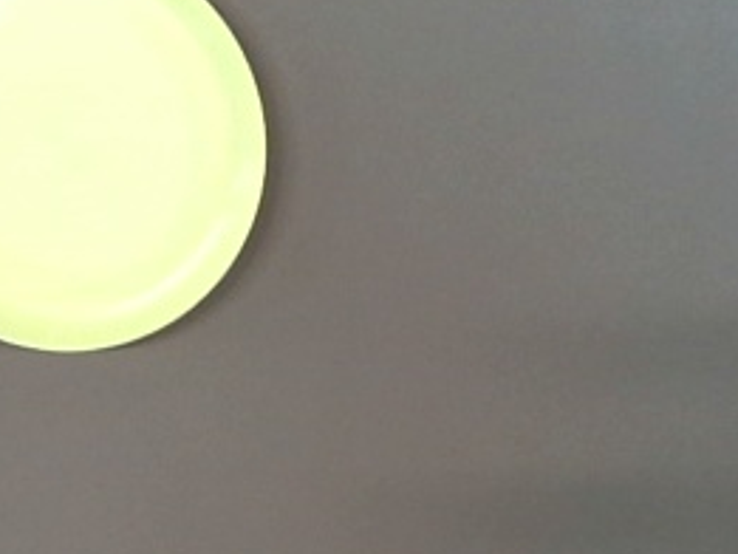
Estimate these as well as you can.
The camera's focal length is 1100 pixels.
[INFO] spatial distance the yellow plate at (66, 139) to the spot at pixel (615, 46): 24.9cm.
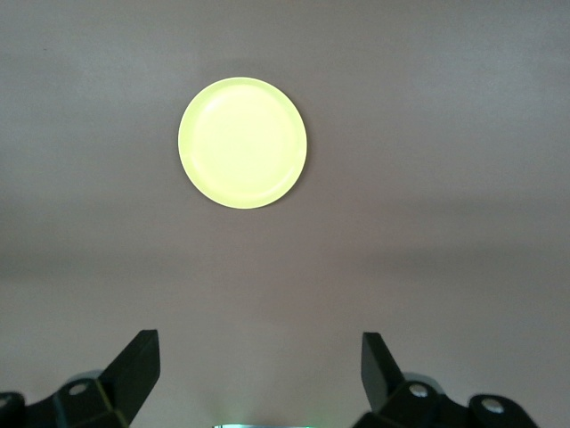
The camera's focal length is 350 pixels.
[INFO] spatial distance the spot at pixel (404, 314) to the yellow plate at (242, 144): 37.2cm.
